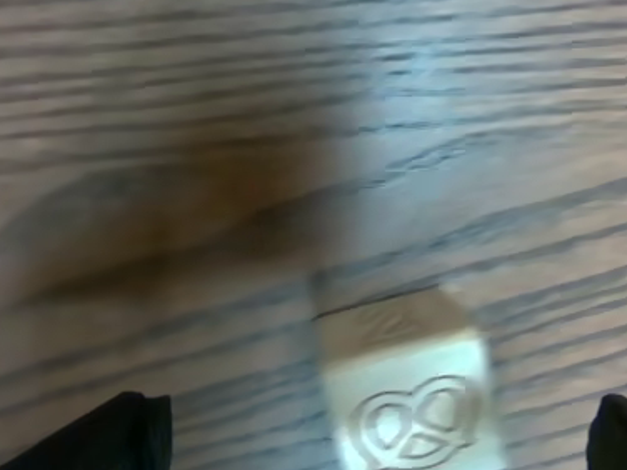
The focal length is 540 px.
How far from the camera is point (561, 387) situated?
13.0 centimetres

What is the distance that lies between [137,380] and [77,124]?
59mm

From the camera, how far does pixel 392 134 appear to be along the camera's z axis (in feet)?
0.392

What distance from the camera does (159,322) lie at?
0.414 ft

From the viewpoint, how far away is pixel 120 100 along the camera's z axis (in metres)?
0.118

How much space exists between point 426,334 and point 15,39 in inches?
4.02

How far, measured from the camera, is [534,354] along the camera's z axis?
12.9 centimetres

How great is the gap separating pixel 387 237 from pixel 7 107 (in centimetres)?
8.5

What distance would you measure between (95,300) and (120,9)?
0.206 feet

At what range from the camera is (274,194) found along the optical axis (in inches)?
4.78

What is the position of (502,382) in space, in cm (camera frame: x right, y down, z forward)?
(4.7, 3.6, 13.0)

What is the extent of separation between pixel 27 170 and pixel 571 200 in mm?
121

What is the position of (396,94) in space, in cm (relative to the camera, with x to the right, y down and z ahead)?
(1.8, -3.1, 11.8)

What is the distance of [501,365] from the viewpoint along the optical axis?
0.129m

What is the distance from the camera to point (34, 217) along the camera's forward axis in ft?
0.400

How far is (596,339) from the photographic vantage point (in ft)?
0.420

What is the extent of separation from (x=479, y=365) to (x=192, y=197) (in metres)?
0.070

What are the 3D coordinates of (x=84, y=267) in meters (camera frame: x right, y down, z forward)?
(-0.050, 0.007, 0.124)
